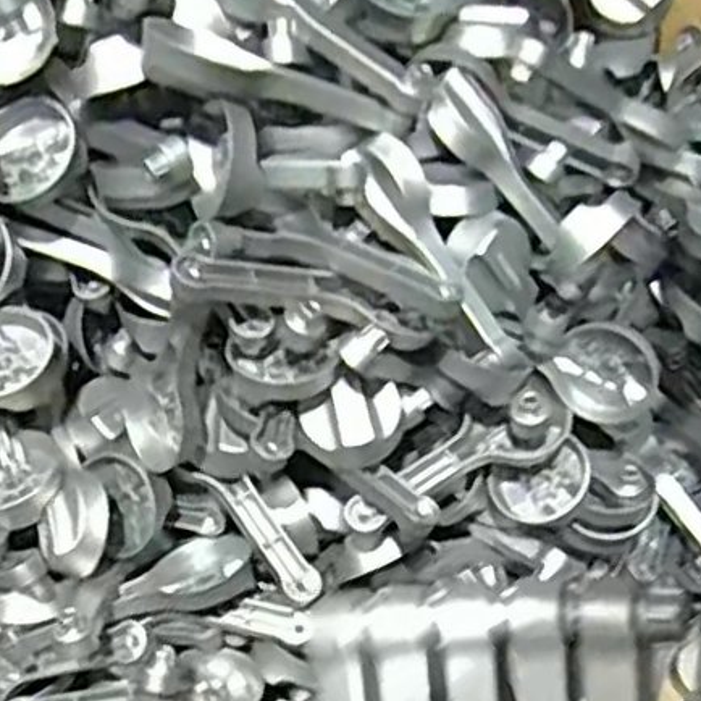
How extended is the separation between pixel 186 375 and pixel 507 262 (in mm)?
181

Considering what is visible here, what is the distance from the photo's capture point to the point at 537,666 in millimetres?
225

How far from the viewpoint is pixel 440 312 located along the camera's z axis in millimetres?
476

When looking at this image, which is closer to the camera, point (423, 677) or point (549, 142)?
point (423, 677)

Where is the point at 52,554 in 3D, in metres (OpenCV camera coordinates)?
(-0.154, 0.106, 0.508)

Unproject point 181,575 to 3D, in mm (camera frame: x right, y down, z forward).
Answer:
(-95, 127, 553)

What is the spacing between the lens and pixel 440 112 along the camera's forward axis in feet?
1.740

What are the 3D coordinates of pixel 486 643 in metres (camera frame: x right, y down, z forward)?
(0.032, 0.069, 0.230)

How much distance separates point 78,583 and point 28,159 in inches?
8.84

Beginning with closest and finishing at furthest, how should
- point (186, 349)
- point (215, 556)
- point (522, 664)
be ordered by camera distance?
point (522, 664), point (186, 349), point (215, 556)

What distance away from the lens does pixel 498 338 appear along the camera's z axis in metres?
0.519

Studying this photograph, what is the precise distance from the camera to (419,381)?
553mm

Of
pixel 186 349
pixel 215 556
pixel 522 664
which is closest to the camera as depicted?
pixel 522 664

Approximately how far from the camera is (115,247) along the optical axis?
53.5cm

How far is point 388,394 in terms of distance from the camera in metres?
0.510

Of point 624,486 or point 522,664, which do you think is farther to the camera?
point 624,486

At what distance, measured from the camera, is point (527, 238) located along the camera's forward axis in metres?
0.554

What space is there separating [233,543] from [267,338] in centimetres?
13.5

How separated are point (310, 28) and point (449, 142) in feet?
0.300

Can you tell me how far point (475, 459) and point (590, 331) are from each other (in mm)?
93

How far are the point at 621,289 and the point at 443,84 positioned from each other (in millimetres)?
201

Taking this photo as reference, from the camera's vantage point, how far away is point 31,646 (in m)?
0.522
